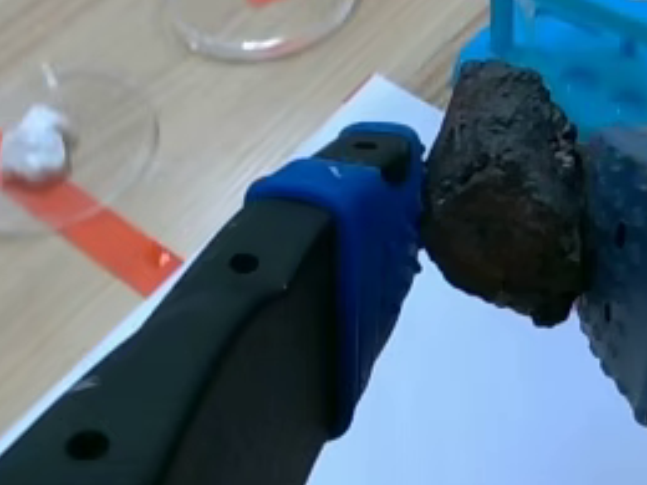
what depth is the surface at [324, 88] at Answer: 41.6 centimeters.
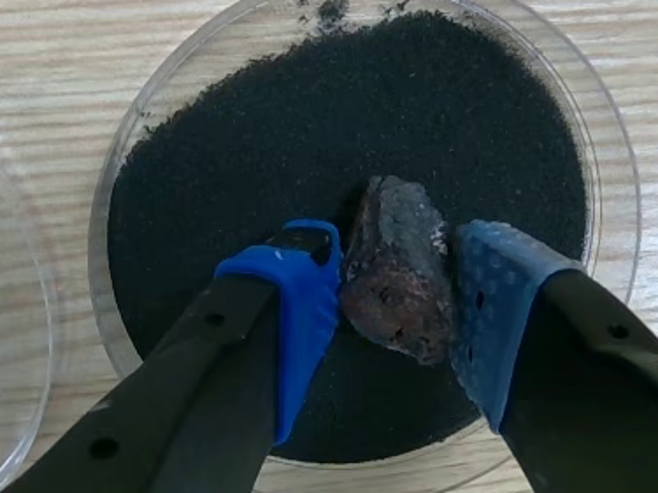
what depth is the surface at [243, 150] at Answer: 11.8 centimeters.
